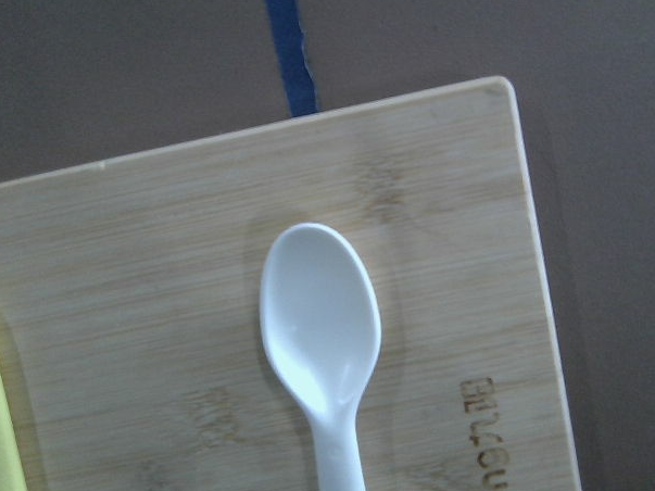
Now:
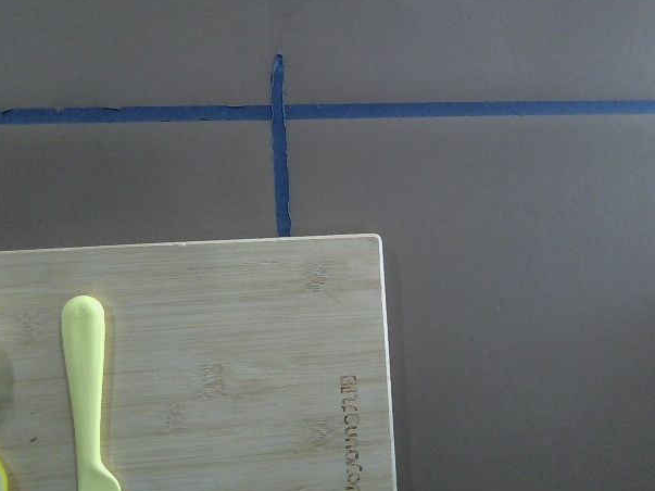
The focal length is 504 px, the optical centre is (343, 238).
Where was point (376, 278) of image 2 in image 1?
[511, 174]
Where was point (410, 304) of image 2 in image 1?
[582, 216]
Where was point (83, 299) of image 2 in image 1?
out of view
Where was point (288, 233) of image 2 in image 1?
[312, 107]
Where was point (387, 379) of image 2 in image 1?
[556, 375]
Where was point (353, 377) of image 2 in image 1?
[487, 380]
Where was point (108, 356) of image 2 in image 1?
[16, 398]
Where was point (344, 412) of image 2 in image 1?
[477, 446]
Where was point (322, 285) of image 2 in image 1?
[397, 205]
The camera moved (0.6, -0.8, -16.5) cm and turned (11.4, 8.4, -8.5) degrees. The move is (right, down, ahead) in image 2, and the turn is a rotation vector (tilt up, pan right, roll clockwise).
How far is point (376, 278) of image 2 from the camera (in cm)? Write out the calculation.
In image 1: (511, 174)
Lens distortion: small
With the camera's turn undone = (511, 174) rotated by (-11.4, -8.4, 8.5) degrees = (432, 294)
Shift in x = 432 - 376 = 56 px
Pixels from centre = 432 - 343 = 89 px
Depth = (focal length * move right - pixels from centre * move ahead) / shift = (504 * 0.6 - 89 * (-16.5)) / 56 = (302.4 - (-1468.5)) / 56 = 1770.9 / 56 = 31.6 cm
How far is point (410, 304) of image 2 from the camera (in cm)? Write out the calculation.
In image 1: (582, 216)
Lens distortion: small
With the camera's turn undone = (582, 216) rotated by (-11.4, -8.4, 8.5) degrees = (493, 344)
Shift in x = 493 - 410 = 83 px
Pixels from centre = 493 - 343 = 150 px
Depth = (focal length * move right - pixels from centre * move ahead) / shift = (504 * 0.6 - 150 * (-16.5)) / 83 = (302.4 - (-2475)) / 83 = 2777.4 / 83 = 33.5 cm
